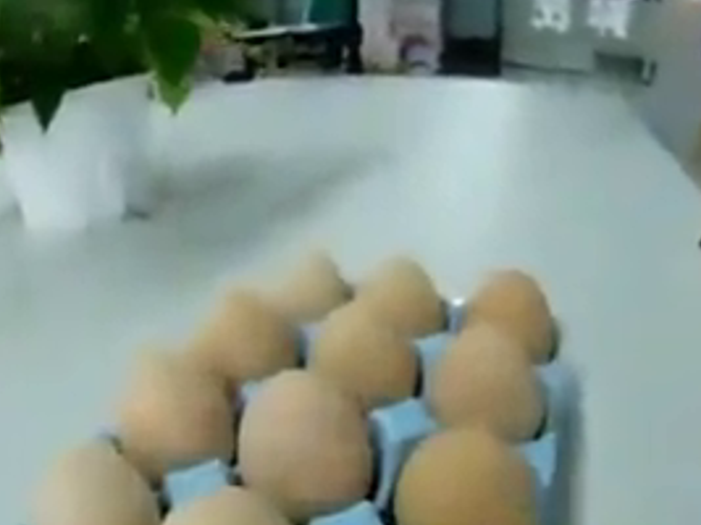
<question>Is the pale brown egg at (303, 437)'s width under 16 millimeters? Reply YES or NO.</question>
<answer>NO</answer>
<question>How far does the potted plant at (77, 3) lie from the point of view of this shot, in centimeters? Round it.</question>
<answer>approx. 30 centimeters</answer>
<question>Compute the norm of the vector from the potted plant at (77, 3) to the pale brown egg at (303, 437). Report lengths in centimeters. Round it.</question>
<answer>approx. 36 centimeters</answer>
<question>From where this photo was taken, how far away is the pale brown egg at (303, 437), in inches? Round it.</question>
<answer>approx. 6 inches</answer>
